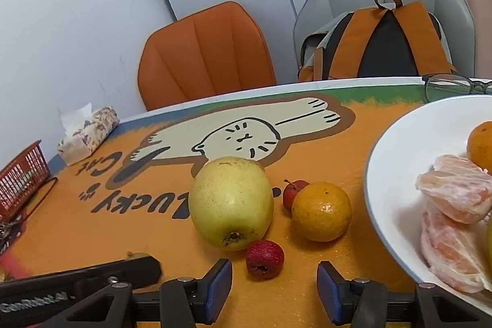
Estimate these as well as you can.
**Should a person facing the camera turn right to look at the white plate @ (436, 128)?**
No.

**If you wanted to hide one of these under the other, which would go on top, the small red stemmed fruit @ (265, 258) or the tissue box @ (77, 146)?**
The tissue box.

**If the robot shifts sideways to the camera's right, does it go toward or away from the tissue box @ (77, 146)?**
Away from.

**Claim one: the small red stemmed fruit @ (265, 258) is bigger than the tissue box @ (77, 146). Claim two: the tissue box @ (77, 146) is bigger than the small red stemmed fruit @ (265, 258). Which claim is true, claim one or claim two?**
Claim two.

